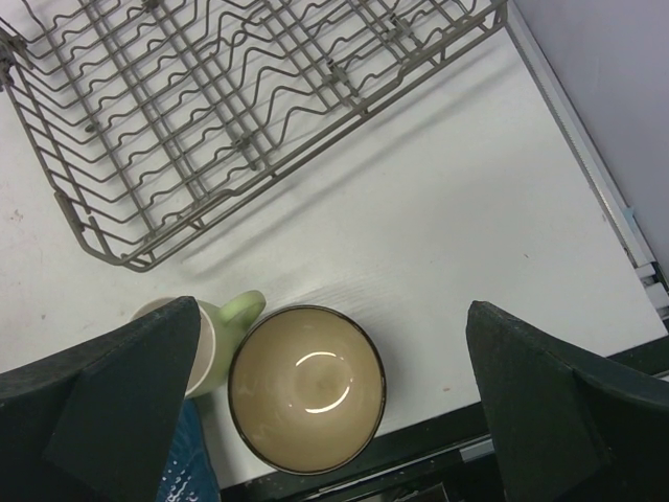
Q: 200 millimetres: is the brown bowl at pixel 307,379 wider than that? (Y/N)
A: N.
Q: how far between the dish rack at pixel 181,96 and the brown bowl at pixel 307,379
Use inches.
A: Looks like 13.2 inches.
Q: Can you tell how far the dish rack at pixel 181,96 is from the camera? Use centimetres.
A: Looks like 50.3 centimetres.
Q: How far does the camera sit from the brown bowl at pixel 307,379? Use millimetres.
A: I'd estimate 413 millimetres.
